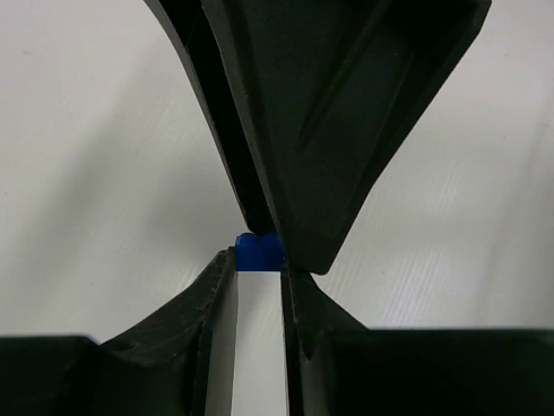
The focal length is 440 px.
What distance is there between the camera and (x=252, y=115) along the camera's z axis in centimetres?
10.4

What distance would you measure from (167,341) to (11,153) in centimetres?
34.0

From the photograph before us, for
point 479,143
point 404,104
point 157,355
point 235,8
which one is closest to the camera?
point 157,355

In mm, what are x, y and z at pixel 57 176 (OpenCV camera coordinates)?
(-174, -25, 350)

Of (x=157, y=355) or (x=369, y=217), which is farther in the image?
(x=369, y=217)

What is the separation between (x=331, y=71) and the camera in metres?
0.11

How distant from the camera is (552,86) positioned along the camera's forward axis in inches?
17.93

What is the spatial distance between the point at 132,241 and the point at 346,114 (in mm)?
273

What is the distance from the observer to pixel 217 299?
10.1 centimetres

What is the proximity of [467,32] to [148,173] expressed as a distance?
0.980ft

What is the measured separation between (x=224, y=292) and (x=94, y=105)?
316 millimetres

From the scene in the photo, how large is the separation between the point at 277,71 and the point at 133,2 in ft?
1.18

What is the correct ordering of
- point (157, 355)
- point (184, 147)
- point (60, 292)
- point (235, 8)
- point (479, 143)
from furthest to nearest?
point (479, 143) → point (184, 147) → point (60, 292) → point (235, 8) → point (157, 355)

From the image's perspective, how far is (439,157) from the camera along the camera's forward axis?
41.1 cm

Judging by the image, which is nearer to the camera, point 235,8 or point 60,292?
point 235,8

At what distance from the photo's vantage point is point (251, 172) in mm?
144

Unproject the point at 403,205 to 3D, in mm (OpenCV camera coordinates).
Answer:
(112, -2, 392)

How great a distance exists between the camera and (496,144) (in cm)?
42.6

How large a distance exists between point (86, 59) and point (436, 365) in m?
0.41

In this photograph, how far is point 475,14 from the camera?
0.340 ft

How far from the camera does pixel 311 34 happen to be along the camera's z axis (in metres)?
0.10

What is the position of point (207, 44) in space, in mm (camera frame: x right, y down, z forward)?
(-20, -48, 130)

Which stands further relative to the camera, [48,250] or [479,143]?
[479,143]
